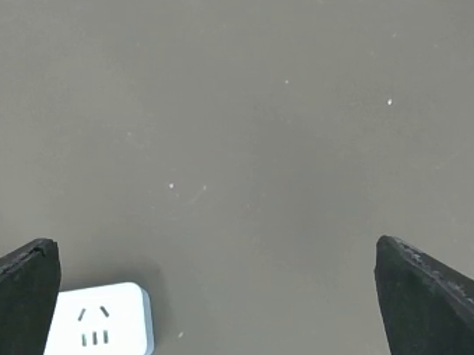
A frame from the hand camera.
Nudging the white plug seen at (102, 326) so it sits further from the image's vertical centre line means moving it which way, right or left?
Left

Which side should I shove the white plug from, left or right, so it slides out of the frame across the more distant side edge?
Left

